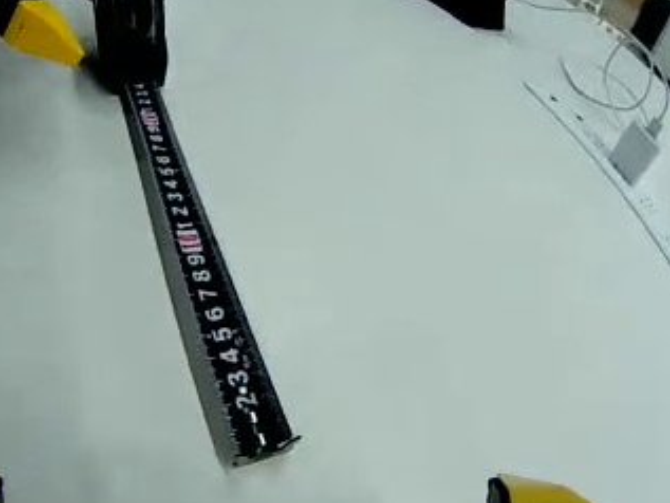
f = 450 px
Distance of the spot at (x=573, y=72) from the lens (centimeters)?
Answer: ~50.4 centimeters
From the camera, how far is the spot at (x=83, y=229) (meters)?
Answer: ~0.198 meters
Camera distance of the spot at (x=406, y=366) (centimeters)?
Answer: ~20.0 centimeters
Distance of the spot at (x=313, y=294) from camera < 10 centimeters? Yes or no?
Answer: no
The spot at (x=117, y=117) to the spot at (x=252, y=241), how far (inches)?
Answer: ~5.1 inches
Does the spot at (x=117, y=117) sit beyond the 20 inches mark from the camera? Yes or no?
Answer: no
